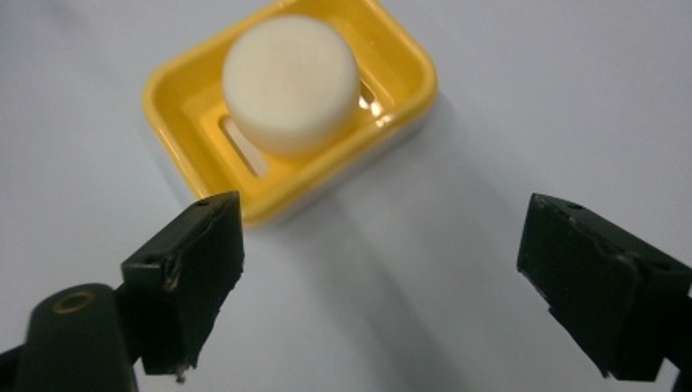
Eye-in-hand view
<question>Quick one: is the round white soap bar under 0.1 m wide? Reply YES or NO.</question>
<answer>YES</answer>
<question>Given the round white soap bar and the yellow dish, return the one farther from the camera.</question>
<answer>yellow dish</answer>
